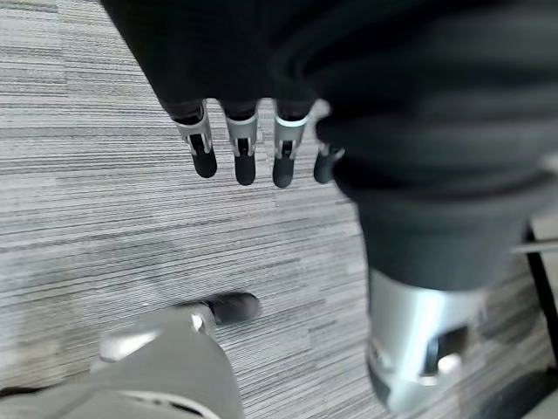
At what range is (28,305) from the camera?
478mm

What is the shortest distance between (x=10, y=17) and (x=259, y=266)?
713mm

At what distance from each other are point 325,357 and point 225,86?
2.359ft

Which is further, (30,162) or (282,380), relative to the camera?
(282,380)

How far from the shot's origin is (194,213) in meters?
0.608

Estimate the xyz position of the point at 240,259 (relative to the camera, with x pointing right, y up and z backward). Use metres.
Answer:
(-0.104, -0.080, -0.633)

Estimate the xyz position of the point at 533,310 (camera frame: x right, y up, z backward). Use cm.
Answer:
(100.5, -34.4, -110.3)

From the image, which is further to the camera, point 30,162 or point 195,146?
point 30,162

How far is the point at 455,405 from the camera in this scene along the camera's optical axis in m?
0.857

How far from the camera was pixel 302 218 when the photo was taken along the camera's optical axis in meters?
0.713

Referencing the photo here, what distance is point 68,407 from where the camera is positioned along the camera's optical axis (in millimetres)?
186

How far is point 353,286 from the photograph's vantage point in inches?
29.39

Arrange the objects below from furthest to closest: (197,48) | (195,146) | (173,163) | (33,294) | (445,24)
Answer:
(173,163)
(33,294)
(195,146)
(197,48)
(445,24)

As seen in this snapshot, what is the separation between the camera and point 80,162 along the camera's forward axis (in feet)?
1.769

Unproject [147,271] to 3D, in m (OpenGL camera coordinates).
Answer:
(-0.279, -0.094, -0.557)

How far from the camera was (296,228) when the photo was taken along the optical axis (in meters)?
0.701

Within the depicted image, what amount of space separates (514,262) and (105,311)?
138.3 centimetres

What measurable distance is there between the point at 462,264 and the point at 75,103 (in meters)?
0.720

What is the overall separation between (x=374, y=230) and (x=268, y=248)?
2.005 ft

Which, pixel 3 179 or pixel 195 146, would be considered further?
pixel 3 179

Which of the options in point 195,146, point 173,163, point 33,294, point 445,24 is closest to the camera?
point 445,24

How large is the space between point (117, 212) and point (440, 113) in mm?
622

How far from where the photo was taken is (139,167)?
0.578 m
